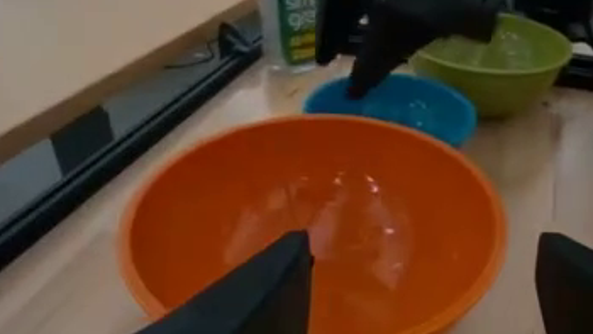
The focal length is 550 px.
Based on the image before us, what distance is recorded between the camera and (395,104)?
0.55 meters

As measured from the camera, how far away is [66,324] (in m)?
0.39

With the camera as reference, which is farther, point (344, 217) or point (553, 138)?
point (553, 138)

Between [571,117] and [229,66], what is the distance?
41.6 cm

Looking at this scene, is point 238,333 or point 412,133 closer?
point 238,333

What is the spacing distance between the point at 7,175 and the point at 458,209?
421 mm

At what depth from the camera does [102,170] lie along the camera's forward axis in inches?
20.74

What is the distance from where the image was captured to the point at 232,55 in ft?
2.39

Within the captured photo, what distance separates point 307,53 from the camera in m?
0.71

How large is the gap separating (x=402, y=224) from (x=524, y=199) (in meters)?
0.15

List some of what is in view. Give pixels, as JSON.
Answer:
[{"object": "orange bowl", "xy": [317, 246]}]

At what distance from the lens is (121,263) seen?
0.983 feet

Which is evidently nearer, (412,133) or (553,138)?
(412,133)

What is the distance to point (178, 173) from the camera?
386mm

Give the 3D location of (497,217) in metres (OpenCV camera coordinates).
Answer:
(0.116, 0.030, 0.305)

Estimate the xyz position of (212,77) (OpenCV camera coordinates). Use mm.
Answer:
(-97, -107, 678)

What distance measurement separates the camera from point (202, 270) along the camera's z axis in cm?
38.1

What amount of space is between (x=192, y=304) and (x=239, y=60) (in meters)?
0.67
